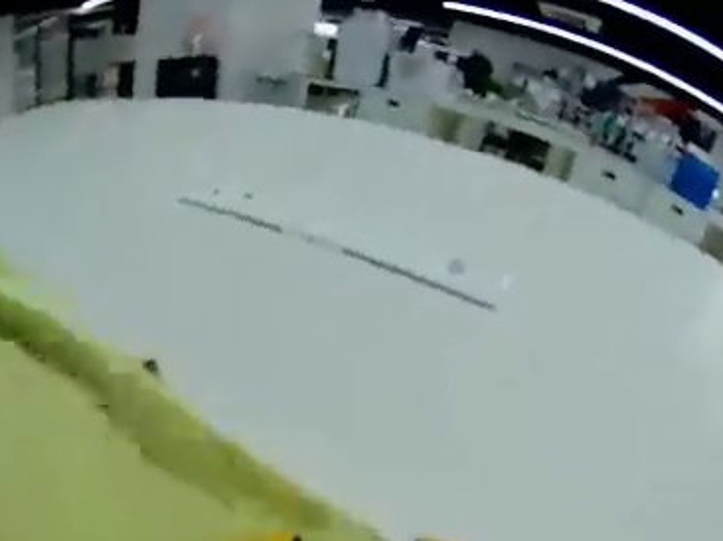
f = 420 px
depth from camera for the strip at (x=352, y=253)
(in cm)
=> 31.4 cm
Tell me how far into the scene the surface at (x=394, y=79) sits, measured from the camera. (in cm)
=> 211.1 cm
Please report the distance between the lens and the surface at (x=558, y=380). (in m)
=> 0.220 m
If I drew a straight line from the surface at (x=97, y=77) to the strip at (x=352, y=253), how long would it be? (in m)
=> 5.794 m
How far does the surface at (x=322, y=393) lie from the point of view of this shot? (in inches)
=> 7.3 in
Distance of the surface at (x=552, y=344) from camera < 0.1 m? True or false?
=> false
